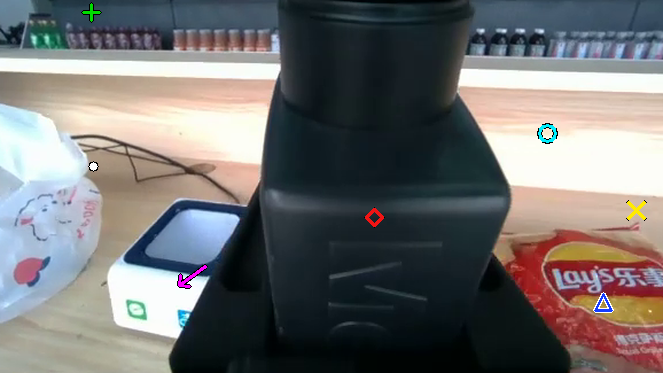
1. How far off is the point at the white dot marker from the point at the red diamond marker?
About 67.8 cm.
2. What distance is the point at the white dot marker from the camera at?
Roughly 60.0 cm from the viewpoint.
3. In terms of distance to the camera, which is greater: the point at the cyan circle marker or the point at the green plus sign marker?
The point at the green plus sign marker is further.
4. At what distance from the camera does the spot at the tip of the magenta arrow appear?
It's 26.8 cm away.
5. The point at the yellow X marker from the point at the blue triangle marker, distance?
About 32.0 cm, straight-line.
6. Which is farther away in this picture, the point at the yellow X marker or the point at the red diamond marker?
I think the point at the yellow X marker.
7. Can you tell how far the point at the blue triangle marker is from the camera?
About 23.8 cm from the camera.
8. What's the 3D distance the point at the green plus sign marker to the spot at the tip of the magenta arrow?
It comes to 234.2 cm.
